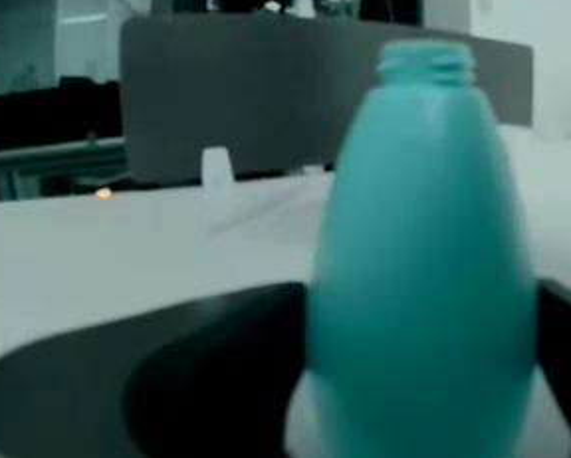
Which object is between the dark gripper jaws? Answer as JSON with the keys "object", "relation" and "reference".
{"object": "teal bottle", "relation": "between", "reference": "dark gripper jaws"}
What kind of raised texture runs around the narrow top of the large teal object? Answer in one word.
ridges
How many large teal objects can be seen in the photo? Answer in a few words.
Just one
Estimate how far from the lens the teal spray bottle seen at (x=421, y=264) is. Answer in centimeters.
about 5.9 cm
